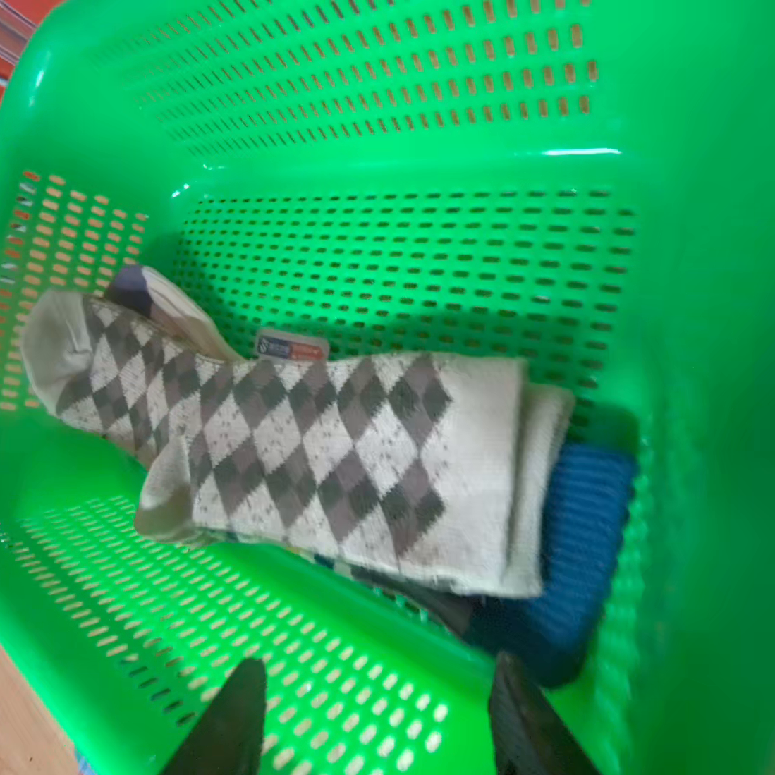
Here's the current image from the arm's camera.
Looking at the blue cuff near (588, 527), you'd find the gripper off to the left in this shot.
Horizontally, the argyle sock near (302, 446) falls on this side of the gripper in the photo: left
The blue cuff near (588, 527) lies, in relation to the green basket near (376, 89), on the right side of it in the image.
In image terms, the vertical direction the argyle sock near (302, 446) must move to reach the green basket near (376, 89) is up.
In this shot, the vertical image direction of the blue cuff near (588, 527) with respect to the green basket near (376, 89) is down.
